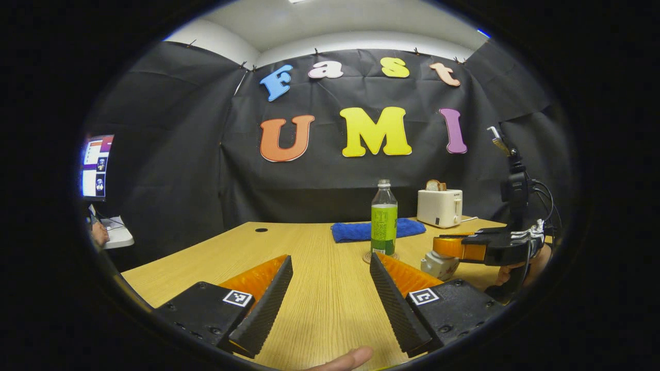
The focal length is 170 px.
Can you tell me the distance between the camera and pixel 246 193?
28.73 inches

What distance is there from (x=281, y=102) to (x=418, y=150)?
2.448 feet

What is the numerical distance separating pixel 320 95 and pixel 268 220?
767 millimetres

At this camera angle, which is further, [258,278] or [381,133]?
[381,133]

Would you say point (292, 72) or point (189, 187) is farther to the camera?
point (292, 72)

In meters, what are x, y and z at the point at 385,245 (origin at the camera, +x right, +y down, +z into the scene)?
(0.118, 0.134, 0.312)

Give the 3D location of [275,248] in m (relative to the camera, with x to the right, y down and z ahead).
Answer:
(-0.147, 0.184, 0.400)

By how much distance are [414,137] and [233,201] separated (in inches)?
36.96

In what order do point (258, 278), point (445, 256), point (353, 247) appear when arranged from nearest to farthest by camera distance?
point (258, 278), point (445, 256), point (353, 247)

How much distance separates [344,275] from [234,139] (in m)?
0.831

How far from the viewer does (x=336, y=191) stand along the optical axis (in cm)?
68.4

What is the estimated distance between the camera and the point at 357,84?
692 millimetres

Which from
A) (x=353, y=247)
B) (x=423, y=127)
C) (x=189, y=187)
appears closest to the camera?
(x=353, y=247)

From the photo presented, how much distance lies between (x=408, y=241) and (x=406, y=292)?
0.392 metres

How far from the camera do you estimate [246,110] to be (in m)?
0.745

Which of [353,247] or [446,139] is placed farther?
[446,139]

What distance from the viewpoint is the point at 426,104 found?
0.649 metres

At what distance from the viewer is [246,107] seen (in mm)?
747

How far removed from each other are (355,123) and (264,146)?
1.451 feet

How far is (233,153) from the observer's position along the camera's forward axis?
2.327 ft

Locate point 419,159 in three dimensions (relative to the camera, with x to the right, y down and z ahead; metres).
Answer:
(0.401, -0.147, 0.649)

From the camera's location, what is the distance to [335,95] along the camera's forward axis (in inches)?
27.90

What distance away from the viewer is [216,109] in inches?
25.19
